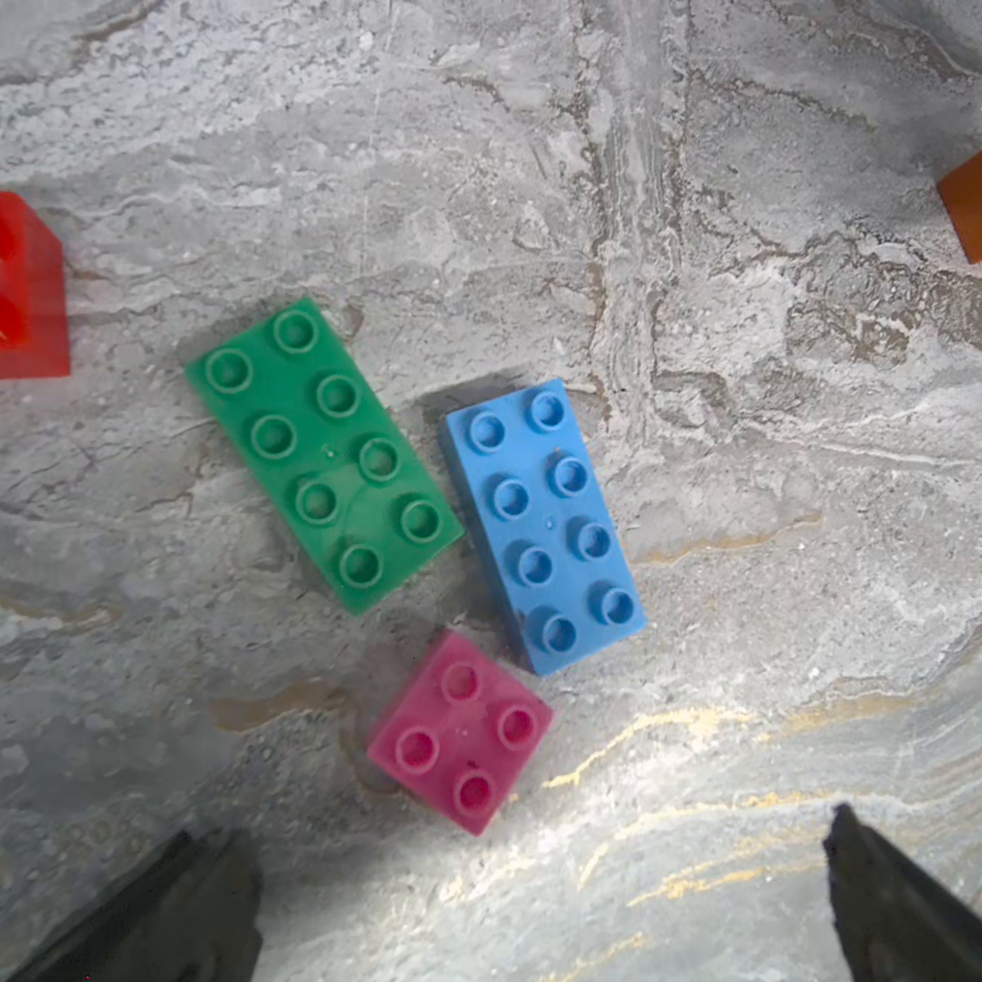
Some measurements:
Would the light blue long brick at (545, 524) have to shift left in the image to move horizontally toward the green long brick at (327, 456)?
yes

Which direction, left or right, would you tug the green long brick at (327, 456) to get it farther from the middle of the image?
left

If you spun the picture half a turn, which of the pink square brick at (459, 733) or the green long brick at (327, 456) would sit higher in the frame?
the pink square brick

